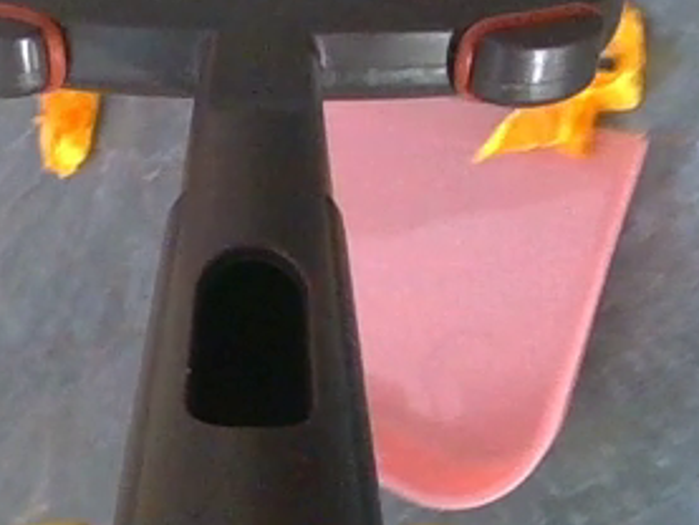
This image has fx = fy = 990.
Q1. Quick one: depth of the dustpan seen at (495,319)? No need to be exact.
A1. 13in

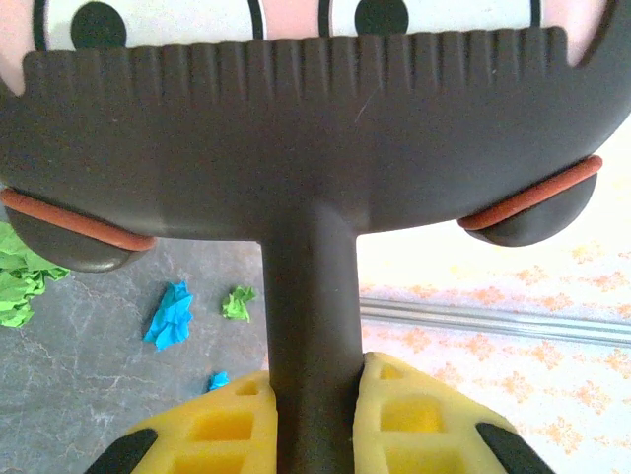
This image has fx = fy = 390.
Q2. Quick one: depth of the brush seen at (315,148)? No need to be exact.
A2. 3in

